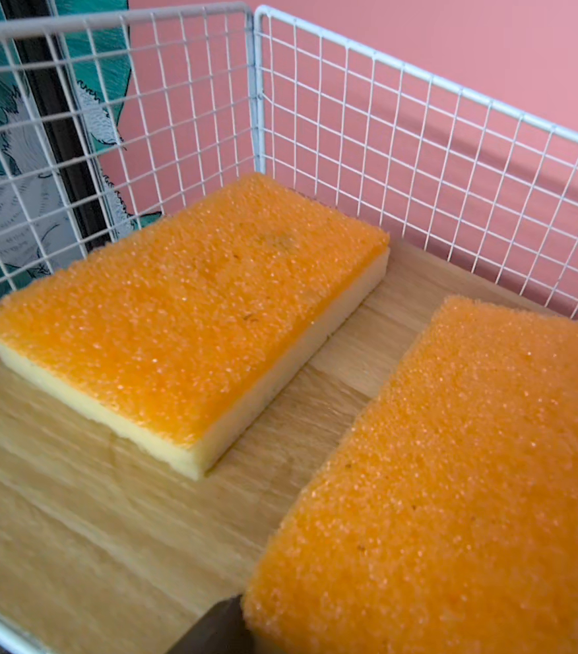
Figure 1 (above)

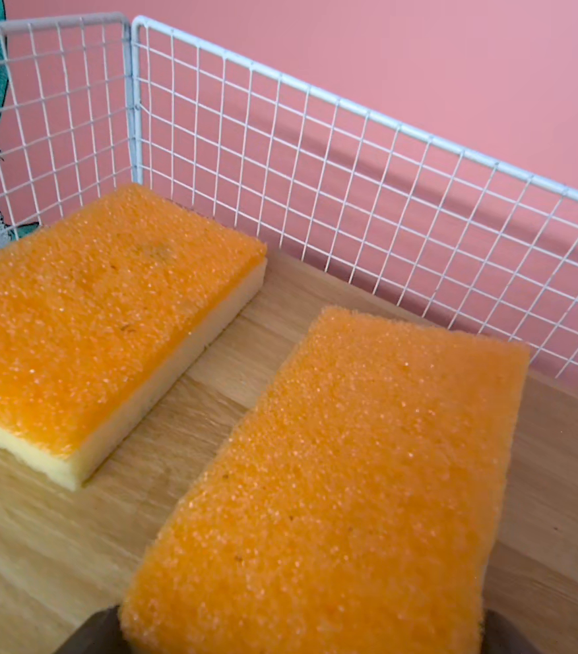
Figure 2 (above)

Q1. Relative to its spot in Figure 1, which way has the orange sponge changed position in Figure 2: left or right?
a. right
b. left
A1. b. left

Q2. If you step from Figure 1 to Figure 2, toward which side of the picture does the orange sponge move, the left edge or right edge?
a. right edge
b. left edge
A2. b. left edge

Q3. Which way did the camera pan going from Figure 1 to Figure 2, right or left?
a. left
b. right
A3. b. right

